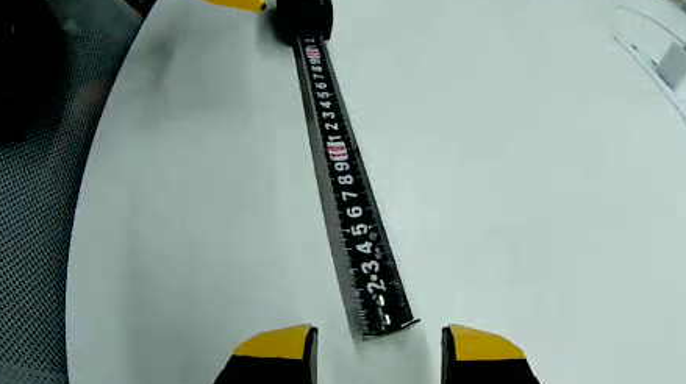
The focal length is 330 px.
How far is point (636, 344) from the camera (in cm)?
13.6
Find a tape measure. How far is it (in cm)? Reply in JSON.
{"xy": [374, 297], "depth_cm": 14.0}
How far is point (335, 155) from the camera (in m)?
0.188
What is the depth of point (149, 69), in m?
0.246
